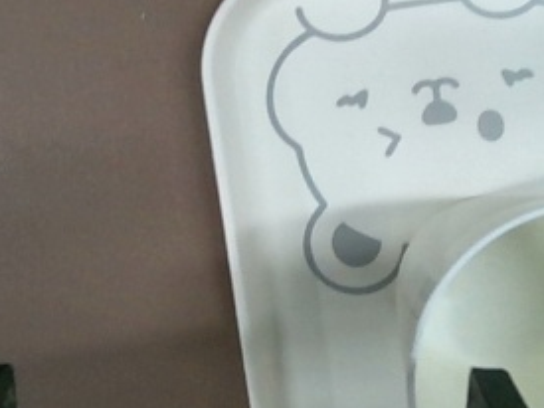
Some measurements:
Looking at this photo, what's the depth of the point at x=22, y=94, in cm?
24.0 cm.
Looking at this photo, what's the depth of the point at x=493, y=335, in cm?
24.4 cm.
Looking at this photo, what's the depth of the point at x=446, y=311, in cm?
24.3 cm.
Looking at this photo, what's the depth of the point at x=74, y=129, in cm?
24.1 cm.
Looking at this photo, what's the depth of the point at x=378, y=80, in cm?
23.4 cm.
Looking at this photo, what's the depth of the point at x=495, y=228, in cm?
17.4 cm.
